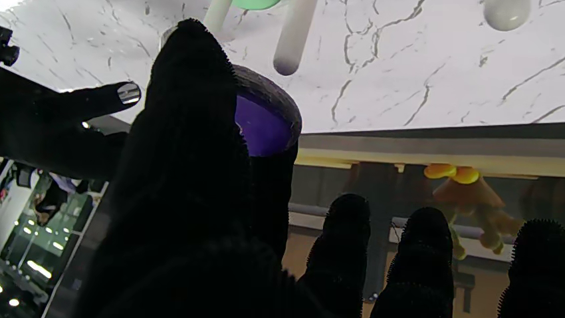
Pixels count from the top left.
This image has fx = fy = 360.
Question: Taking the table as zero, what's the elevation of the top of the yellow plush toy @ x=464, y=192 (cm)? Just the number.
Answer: 7.5

